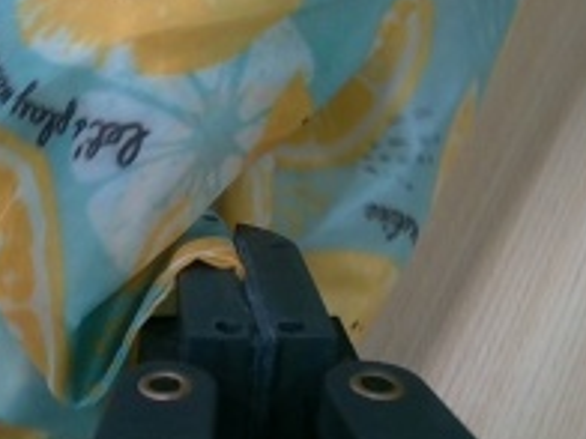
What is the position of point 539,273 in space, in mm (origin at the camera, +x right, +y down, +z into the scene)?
(59, 13, 173)

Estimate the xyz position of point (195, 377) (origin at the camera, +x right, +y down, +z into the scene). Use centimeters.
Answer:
(-1.1, 1.8, 7.4)

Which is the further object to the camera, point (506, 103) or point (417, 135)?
point (506, 103)

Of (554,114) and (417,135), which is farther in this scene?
(554,114)

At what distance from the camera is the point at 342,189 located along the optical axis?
0.140 meters

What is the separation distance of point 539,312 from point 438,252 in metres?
0.027

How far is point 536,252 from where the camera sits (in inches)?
6.91

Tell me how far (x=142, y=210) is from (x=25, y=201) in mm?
17

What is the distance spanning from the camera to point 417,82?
0.143 metres

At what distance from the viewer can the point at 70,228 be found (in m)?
0.087

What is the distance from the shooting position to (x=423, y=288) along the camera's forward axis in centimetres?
17.2

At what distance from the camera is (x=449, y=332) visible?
16.6 cm

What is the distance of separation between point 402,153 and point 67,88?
7.7 cm

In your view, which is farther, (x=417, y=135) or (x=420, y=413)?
(x=417, y=135)

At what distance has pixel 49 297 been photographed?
0.286 feet

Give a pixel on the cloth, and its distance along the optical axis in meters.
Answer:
(156, 82), 0.107 meters

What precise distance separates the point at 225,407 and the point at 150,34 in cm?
6.3

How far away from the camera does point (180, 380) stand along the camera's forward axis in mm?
73
